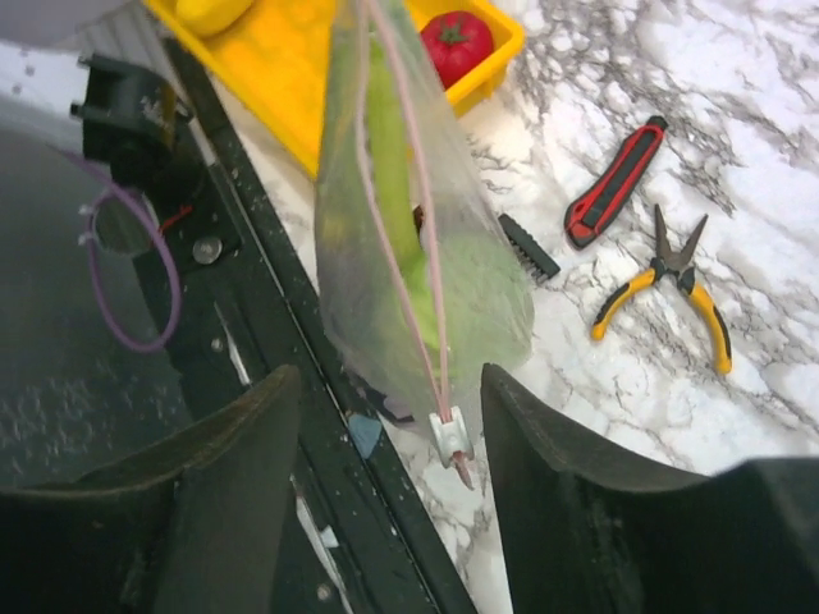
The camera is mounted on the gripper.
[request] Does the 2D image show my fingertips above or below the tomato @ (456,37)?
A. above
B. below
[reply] B.
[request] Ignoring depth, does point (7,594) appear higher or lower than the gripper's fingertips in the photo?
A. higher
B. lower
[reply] B.
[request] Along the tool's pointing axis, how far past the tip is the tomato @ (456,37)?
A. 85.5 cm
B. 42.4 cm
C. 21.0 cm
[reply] B.
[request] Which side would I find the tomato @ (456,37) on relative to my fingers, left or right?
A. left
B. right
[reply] B.
